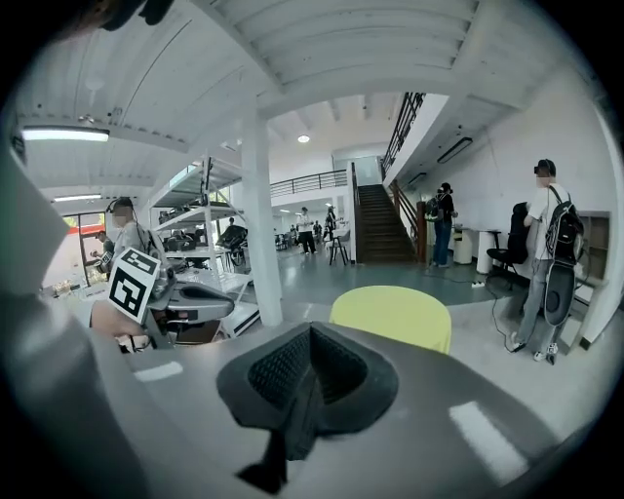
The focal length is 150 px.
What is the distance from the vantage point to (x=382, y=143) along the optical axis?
630.1cm

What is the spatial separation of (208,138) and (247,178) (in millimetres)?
1317

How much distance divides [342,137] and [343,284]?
7.811 meters

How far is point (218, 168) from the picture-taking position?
1.294 meters

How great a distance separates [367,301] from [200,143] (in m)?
3.176

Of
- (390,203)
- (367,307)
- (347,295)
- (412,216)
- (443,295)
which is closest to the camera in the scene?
(367,307)

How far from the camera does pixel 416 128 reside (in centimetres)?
198.1

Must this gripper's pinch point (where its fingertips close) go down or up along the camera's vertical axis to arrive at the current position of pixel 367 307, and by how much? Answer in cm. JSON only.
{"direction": "down", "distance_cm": 27.4}

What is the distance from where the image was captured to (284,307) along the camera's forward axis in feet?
6.262

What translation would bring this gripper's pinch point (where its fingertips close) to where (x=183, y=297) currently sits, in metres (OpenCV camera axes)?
(-0.206, 0.028, 0.085)

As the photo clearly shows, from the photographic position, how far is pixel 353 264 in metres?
3.305

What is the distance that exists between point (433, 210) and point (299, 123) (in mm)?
7356

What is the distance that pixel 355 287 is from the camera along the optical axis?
2.166 m

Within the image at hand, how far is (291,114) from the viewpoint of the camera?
535.6cm

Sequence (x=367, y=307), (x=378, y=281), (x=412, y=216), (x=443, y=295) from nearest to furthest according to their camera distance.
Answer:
1. (x=367, y=307)
2. (x=443, y=295)
3. (x=378, y=281)
4. (x=412, y=216)

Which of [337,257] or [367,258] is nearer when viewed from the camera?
[367,258]

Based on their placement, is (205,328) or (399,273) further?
(399,273)

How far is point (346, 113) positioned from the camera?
5.577 metres

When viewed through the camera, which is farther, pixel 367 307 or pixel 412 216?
pixel 412 216

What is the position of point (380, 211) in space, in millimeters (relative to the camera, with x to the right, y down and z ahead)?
(2389, -1280, 4785)

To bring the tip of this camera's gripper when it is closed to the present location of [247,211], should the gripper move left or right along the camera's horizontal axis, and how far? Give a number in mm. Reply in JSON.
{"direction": "left", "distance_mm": 741}

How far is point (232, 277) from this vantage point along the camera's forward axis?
1801mm

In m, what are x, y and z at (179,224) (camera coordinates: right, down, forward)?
(-2.013, -0.366, 1.785)

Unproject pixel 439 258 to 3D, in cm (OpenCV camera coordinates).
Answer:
(266.5, 21.3, 252.7)

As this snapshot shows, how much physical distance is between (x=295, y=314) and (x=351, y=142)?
828.7cm

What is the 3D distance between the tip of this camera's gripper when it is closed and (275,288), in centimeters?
182.6

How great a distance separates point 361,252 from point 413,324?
2936 millimetres
